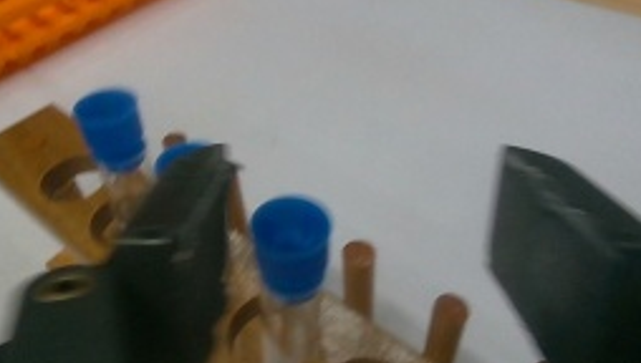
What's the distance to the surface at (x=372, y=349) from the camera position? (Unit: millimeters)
That's 133 millimeters.

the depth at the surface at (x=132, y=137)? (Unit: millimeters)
About 141 millimeters from the camera.

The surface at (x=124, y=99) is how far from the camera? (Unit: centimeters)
14.1 centimeters, roughly.

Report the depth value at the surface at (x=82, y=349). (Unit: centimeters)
5.6 centimeters.

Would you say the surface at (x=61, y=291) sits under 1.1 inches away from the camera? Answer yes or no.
no

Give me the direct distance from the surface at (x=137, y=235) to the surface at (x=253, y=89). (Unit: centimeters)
I get 28.7 centimeters.

